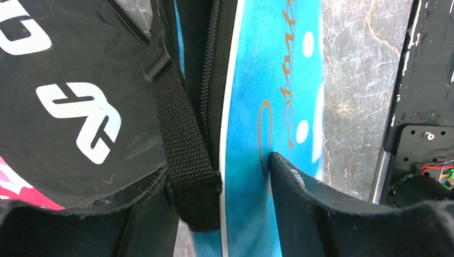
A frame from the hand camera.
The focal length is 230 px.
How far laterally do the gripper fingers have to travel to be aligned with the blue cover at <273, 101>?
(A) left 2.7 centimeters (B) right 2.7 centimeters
(B) right 2.7 centimeters
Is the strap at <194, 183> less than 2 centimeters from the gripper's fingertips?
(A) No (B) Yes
(A) No
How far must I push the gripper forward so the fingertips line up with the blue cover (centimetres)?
1.8 centimeters
